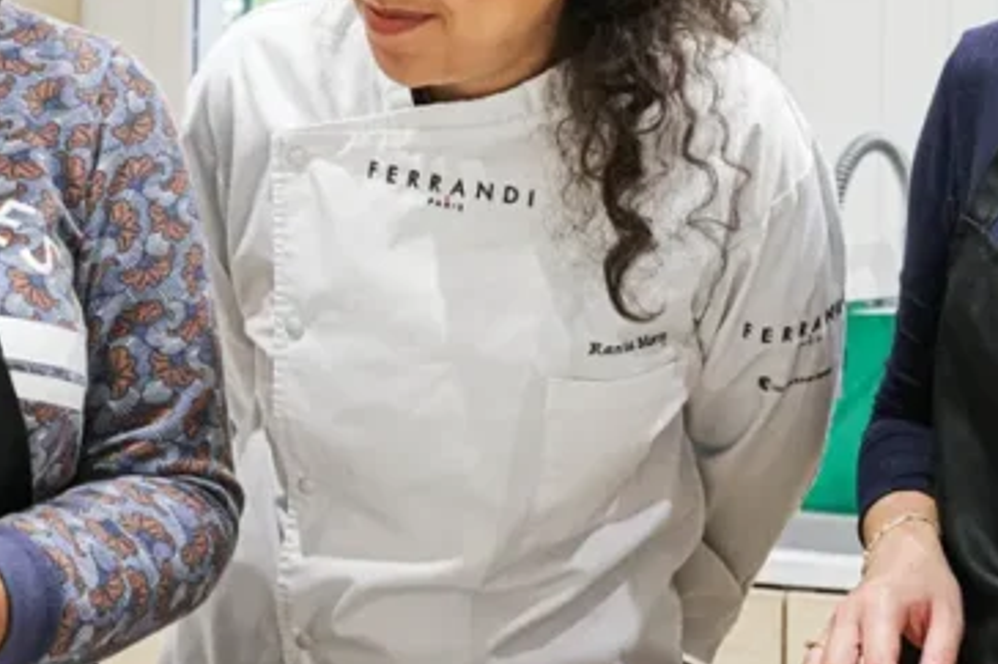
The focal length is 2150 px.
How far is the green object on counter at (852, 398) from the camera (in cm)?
304.7
